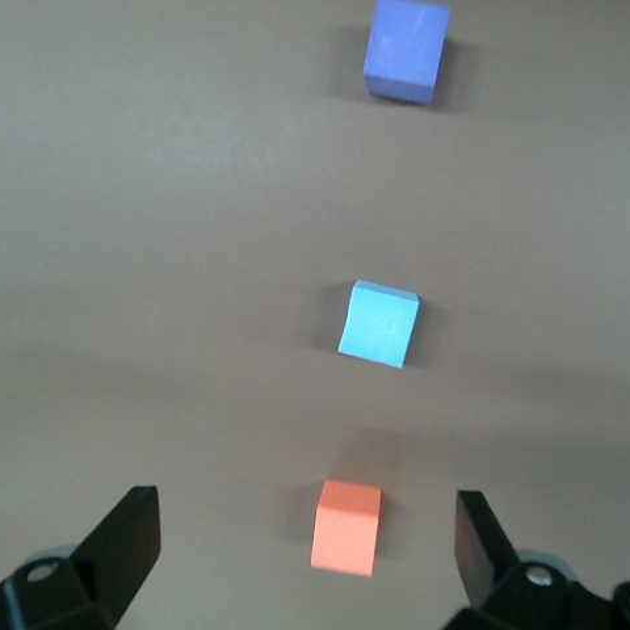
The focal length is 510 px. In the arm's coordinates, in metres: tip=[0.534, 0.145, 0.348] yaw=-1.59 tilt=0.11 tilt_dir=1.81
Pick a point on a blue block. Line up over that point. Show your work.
Blue block: at (382, 311)
Going straight down, the gripper lands at: (365, 336)
Offset right in the image ≈ 0.015 m
Offset up in the image ≈ 0.022 m
Image right, in the arm's axes = (cos(yaw), sin(yaw)) = (cos(-1.59), sin(-1.59)) = (-0.019, -1.000)
Image up, in the arm's axes = (-sin(yaw), cos(yaw)) = (1.000, -0.019)
Move = offset right × image right + offset up × image up = 0.015 × (-0.019, -1.000) + 0.022 × (1.000, -0.019) = (0.022, -0.015) m
Target = tip + move = (0.534, 0.145) + (0.022, -0.015) = (0.556, 0.130) m
Distance to move = √(0.022² + (-0.015)²) = 0.027 m
Lined up before moving (within 0.02 m)? 0.027 ≥ 0.02, so no
